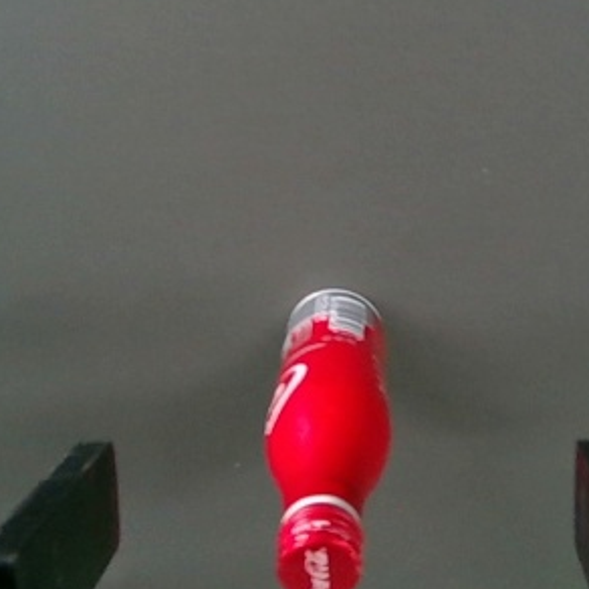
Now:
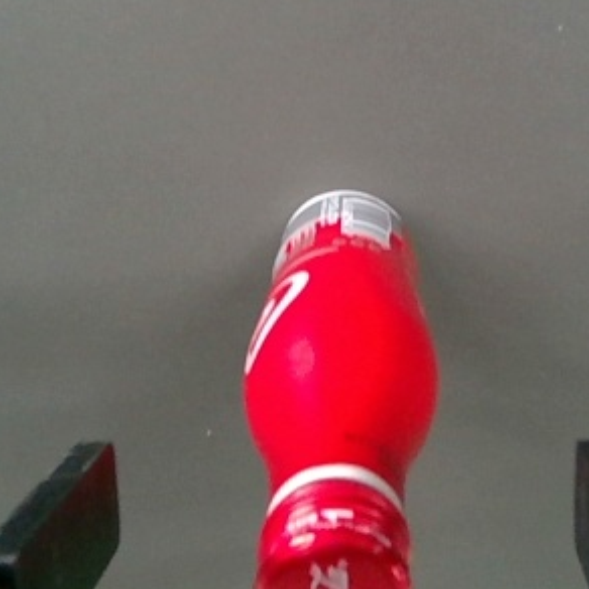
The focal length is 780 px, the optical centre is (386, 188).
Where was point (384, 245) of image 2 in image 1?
[359, 337]
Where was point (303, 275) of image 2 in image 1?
[303, 365]
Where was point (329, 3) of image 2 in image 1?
[320, 157]
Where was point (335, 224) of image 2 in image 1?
[325, 321]
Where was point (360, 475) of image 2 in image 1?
[336, 501]
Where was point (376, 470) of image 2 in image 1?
[346, 499]
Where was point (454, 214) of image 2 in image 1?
[414, 303]
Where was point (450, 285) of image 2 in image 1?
[413, 353]
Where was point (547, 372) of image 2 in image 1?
[487, 415]
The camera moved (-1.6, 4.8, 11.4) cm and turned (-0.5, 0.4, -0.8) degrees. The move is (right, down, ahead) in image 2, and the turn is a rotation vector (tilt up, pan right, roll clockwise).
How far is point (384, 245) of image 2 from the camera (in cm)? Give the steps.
In image 1: (359, 337)
Lens distortion: small
Without the rotation = (359, 337) rotated by (0.5, -0.4, 0.8) degrees = (352, 330)
Parallax in y = 330 - 245 = 85 px
Pixels from centre = 330 - 188 = 142 px
Depth = (focal length * move down - pixels from centre * move ahead) / parallax = (780 * 4.8 - 142 * 11.4) / 85 = (3744 - 1618.8) / 85 = 2125.2 / 85 = 25.0 cm
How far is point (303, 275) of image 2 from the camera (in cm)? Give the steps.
In image 1: (303, 365)
Lens distortion: small
Without the rotation = (303, 365) rotated by (0.5, -0.4, 0.8) degrees = (295, 357)
Parallax in y = 357 - 275 = 82 px
Pixels from centre = 357 - 188 = 169 px
Depth = (focal length * move down - pixels from centre * move ahead) / parallax = (780 * 4.8 - 169 * 11.4) / 82 = (3744 - 1926.6) / 82 = 1817.4 / 82 = 22.2 cm
